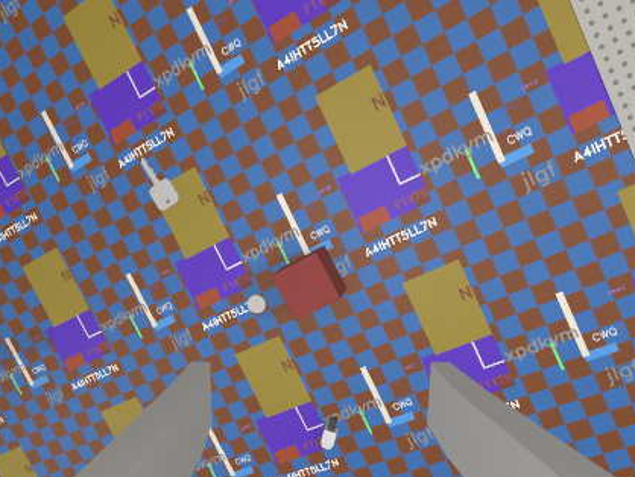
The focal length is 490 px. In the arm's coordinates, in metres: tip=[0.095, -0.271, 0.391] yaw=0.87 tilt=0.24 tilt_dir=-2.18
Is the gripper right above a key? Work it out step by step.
Key: at (161, 189)
Where the gripper would land: (382, 245)
Error right in the picture ~ -0.219 m
Error up in the picture ~ 0.048 m
Picture right, in the arm's axes = (cos(yaw), sin(yaw)) = (cos(0.87), sin(0.87)) = (0.645, 0.764)
Picture up, in the arm's axes = (-sin(yaw), cos(yaw)) = (-0.764, 0.645)
Move = error right * picture right + error up * picture up = -0.219 * (0.645, 0.764) + 0.048 * (-0.764, 0.645) = (-0.178, -0.136) m
Goal = tip + move = (0.095, -0.271) + (-0.178, -0.136) = (-0.083, -0.407) m
Distance to move = sqrt((-0.178)**2 + (-0.136)**2) = 0.224 m
Lined up (within 0.02 m)? 0.224 >= 0.02, so no
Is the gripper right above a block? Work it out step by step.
Block: at (309, 283)
Where the gripper would land: (382, 245)
Error right in the picture ~ -0.060 m
Error up in the picture ~ -0.030 m
Picture right, in the arm's axes = (cos(yaw), sin(yaw)) = (cos(0.87), sin(0.87)) = (0.645, 0.764)
Picture up, in the arm's axes = (-sin(yaw), cos(yaw)) = (-0.764, 0.645)
Move = error right * picture right + error up * picture up = -0.060 * (0.645, 0.764) + (-0.030) * (-0.764, 0.645) = (-0.016, -0.065) m
Goal = tip + move = (0.095, -0.271) + (-0.016, -0.065) = (0.079, -0.336) m
Distance to move = sqrt((-0.016)**2 + (-0.065)**2) = 0.067 m
Lined up (within 0.02 m)? 0.067 >= 0.02, so no
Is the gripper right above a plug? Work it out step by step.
Plug: at (330, 433)
Where the gripper would land: (382, 245)
Error right in the picture ~ -0.043 m
Error up in the picture ~ -0.192 m
Picture right, in the arm's axes = (cos(yaw), sin(yaw)) = (cos(0.87), sin(0.87)) = (0.645, 0.764)
Picture up, in the arm's axes = (-sin(yaw), cos(yaw)) = (-0.764, 0.645)
Move = error right * picture right + error up * picture up = -0.043 * (0.645, 0.764) + (-0.192) * (-0.764, 0.645) = (0.119, -0.157) m
Goal = tip + move = (0.095, -0.271) + (0.119, -0.157) = (0.214, -0.428) m
Distance to move = sqrt(0.119**2 + (-0.157)**2) = 0.197 m
Lined up (within 0.02 m)? 0.197 >= 0.02, so no
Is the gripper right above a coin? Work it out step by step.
Coin: at (255, 304)
Where the gripper would land: (382, 245)
Error right in the picture ~ -0.123 m
Error up in the picture ~ -0.064 m
Picture right, in the arm's axes = (cos(yaw), sin(yaw)) = (cos(0.87), sin(0.87)) = (0.645, 0.764)
Picture up, in the arm's axes = (-sin(yaw), cos(yaw)) = (-0.764, 0.645)
Move = error right * picture right + error up * picture up = -0.123 * (0.645, 0.764) + (-0.064) * (-0.764, 0.645) = (-0.030, -0.135) m
Goal = tip + move = (0.095, -0.271) + (-0.030, -0.135) = (0.065, -0.406) m
Distance to move = sqrt((-0.030)**2 + (-0.135)**2) = 0.138 m
Lined up (within 0.02 m)? 0.138 >= 0.02, so no
